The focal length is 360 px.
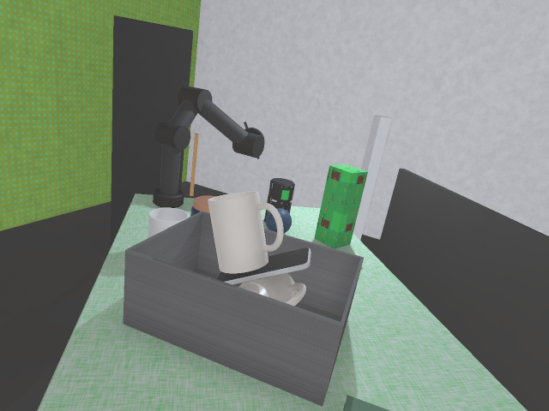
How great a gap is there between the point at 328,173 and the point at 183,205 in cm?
42.0

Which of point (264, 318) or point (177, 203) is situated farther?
point (177, 203)

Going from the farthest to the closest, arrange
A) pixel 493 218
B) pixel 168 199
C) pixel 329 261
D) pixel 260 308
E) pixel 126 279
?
1. pixel 168 199
2. pixel 493 218
3. pixel 329 261
4. pixel 126 279
5. pixel 260 308

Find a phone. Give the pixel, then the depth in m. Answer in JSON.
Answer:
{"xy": [272, 267], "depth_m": 0.541}

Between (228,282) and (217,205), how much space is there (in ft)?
0.381

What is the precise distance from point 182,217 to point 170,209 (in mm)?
30

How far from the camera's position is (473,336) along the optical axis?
86.3 centimetres

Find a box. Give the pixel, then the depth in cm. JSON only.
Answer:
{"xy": [340, 205], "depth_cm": 86.9}

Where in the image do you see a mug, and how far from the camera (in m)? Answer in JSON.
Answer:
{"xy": [242, 231], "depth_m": 0.527}

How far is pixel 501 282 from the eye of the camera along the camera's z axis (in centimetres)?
80.2

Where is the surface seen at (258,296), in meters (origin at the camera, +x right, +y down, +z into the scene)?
(-0.019, 0.109, 0.436)

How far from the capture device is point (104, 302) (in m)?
0.567

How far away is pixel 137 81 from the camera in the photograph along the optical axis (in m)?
2.098

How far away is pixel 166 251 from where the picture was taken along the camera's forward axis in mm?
583

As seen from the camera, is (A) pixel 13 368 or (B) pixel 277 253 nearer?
(B) pixel 277 253

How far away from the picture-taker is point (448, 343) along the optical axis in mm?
605

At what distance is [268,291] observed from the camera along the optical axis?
0.508 m

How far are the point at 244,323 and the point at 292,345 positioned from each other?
0.066 meters

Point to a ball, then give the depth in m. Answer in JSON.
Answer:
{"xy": [285, 219], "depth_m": 0.896}

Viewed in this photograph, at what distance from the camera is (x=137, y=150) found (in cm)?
222.8

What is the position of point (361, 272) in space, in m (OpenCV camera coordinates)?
(0.192, 0.148, 0.800)
